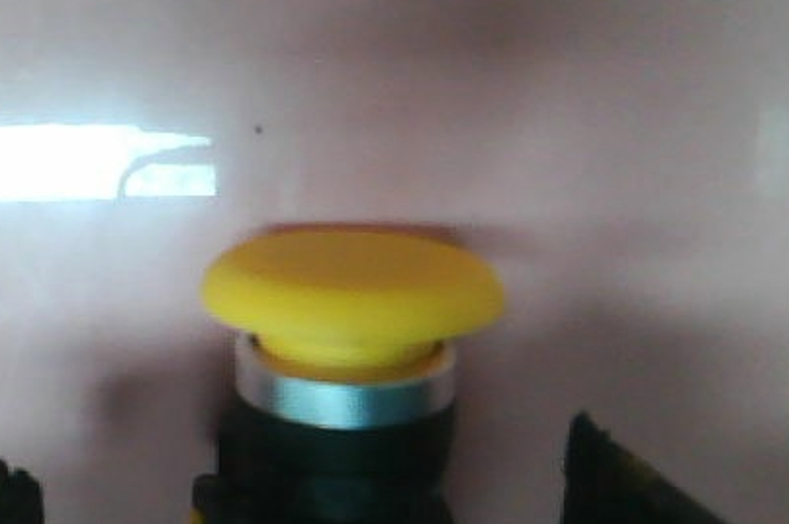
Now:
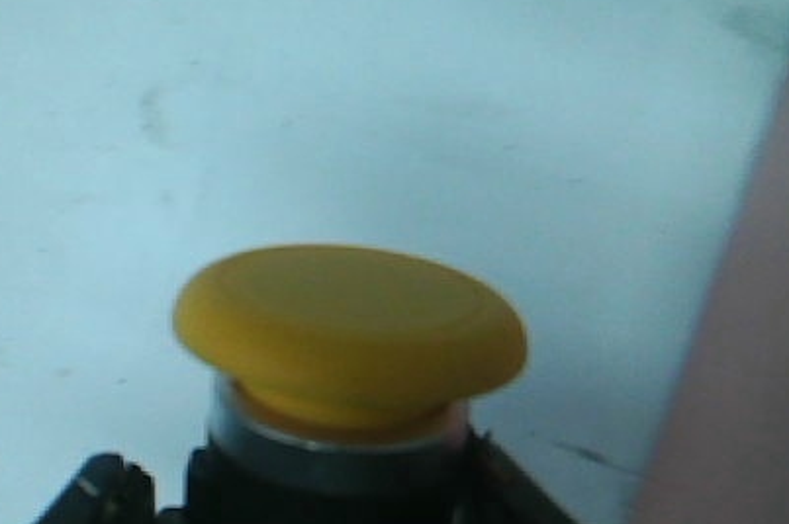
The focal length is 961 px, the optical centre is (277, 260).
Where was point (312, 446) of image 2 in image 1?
moved
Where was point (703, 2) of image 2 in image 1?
out of view
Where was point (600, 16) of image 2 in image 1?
out of view
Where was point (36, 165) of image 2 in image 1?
out of view
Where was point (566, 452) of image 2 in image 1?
out of view
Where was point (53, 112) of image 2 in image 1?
out of view
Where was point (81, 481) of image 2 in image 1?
on the gripper
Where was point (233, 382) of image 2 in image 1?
moved
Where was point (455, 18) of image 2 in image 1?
out of view
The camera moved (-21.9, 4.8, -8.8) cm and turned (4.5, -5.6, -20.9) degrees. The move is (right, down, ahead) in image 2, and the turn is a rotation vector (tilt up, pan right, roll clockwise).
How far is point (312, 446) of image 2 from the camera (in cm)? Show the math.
In image 1: it moved, so can't triangulate
Depth by eye ≈ 9.9 cm
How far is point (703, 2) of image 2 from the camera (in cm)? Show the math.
In image 1: out of view, so can't triangulate
Depth by eye ≈ 24.8 cm
